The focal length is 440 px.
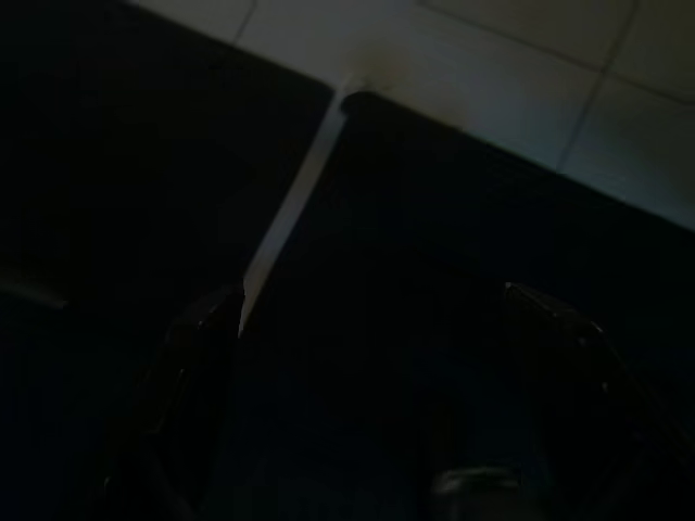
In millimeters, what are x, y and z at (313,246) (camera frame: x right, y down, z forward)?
(-54, -19, 662)

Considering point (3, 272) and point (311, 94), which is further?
point (311, 94)

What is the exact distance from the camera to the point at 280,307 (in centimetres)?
65.4

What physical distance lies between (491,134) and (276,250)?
37.2 cm

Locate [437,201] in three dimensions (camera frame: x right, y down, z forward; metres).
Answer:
(0.132, -0.087, 0.655)

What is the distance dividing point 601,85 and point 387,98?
12.88 inches

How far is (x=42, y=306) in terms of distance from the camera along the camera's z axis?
27.12 inches

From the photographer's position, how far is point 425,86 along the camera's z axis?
26.75 inches

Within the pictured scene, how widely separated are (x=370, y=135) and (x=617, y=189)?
37.4cm

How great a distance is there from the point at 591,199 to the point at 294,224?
1.450 feet

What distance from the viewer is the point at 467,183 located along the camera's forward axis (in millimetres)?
654

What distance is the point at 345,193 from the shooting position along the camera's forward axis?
0.668 m

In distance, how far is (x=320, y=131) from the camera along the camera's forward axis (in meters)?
0.683

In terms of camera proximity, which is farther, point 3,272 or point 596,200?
point 596,200

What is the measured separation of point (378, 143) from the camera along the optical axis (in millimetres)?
673

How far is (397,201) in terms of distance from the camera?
66.0cm

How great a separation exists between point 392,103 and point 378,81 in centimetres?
4.3

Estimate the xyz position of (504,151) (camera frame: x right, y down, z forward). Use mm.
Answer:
(235, -163, 658)

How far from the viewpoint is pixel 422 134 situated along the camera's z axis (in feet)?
2.196

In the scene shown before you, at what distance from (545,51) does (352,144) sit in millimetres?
336
